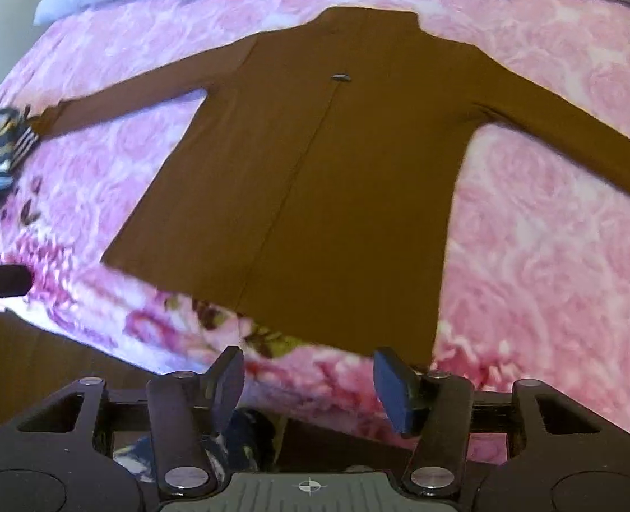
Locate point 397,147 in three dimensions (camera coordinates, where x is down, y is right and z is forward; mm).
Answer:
(-140, 108, 519)

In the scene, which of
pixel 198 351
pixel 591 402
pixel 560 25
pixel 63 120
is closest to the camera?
pixel 591 402

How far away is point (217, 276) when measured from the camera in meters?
0.487

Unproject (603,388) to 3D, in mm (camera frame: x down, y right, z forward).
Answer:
(138, 305, 344)

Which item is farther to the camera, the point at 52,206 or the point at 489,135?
the point at 52,206

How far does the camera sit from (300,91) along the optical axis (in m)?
0.609

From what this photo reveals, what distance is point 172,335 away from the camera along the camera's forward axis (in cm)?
47.5

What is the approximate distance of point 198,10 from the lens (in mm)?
814

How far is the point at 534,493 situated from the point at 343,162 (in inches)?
19.63

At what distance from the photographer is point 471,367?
38.5 centimetres

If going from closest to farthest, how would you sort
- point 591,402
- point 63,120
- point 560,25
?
point 591,402 < point 560,25 < point 63,120

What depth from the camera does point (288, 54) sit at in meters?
0.659

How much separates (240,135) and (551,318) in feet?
1.579

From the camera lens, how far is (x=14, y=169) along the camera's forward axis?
0.693m

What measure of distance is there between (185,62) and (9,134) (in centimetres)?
39.8

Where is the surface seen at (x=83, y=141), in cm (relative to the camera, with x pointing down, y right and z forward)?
(-22.5, -44.8, 69.8)

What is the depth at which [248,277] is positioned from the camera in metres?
0.479

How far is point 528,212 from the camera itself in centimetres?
44.8

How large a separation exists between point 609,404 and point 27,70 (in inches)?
57.38

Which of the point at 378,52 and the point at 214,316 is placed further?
the point at 378,52

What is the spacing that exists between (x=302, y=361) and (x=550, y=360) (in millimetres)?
262

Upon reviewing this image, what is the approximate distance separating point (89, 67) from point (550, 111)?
980mm
